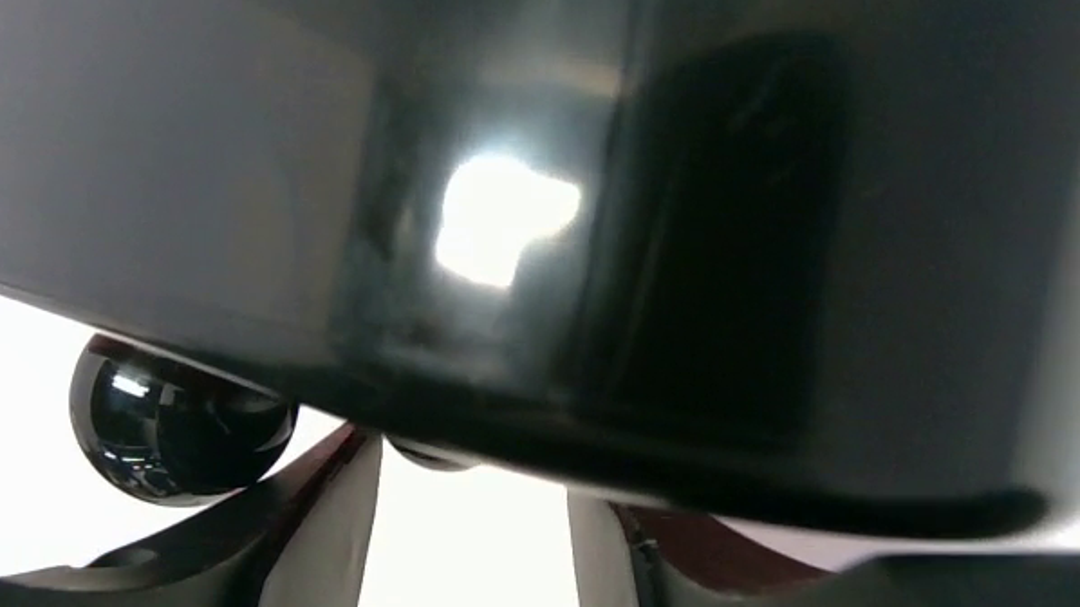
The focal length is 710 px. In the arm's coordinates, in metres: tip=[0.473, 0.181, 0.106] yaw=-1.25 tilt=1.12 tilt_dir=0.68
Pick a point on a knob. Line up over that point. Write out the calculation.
Knob: at (174, 434)
Going straight down, the gripper lands at: (472, 432)
Gap right in the image ≈ -0.003 m
Gap up in the image ≈ 0.000 m
Image right, in the arm's axes = (cos(yaw), sin(yaw)) = (cos(-1.25), sin(-1.25)) = (0.315, -0.949)
Image up, in the arm's axes = (-sin(yaw), cos(yaw)) = (0.949, 0.315)
Move = gap right * image right + gap up * image up = -0.003 * (0.315, -0.949) + 0.000 * (0.949, 0.315) = (-0.001, 0.003) m
Target = tip + move = (0.473, 0.181) + (-0.001, 0.003) = (0.472, 0.184) m
Length of the move = sqrt((-0.001)^2 + 0.003^2) = 0.003 m
Lined up already (within 0.02 m)? 0.003 < 0.02, so yes
